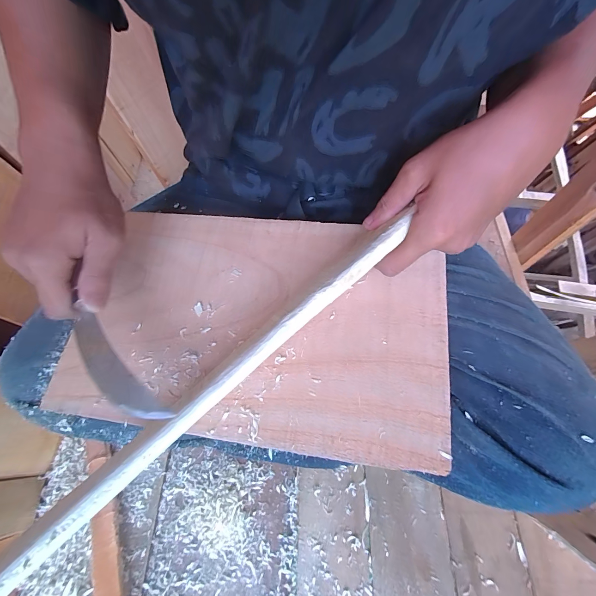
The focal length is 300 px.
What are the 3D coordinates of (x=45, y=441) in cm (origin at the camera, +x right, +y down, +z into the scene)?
(-34.1, 19.4, 40.9)

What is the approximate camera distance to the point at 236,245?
0.298m

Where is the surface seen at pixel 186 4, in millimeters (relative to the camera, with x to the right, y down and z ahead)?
(-65, -172, 178)

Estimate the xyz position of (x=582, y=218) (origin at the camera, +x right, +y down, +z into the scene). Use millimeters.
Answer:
(386, -107, 411)

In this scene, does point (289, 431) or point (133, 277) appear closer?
point (289, 431)

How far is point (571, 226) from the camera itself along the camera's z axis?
42.7cm

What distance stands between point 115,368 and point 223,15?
23.2 cm

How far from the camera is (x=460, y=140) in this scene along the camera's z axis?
0.656 ft

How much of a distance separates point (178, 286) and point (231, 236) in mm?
72

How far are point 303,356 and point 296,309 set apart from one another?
0.048 metres

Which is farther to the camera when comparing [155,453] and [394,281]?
[394,281]

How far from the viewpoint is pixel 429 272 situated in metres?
0.264

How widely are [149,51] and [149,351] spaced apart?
511mm

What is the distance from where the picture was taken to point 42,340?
29.5 cm

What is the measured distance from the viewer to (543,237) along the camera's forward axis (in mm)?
469

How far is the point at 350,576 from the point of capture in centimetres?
35.4

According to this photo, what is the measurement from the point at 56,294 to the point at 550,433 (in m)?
0.358

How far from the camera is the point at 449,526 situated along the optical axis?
0.370m

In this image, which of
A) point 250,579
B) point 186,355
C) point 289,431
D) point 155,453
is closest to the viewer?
point 155,453

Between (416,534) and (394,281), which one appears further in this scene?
(416,534)

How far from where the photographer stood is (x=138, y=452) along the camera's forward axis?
0.198 meters

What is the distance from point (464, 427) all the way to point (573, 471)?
0.213ft

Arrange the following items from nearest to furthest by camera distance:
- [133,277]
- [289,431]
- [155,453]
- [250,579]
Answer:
1. [155,453]
2. [289,431]
3. [133,277]
4. [250,579]
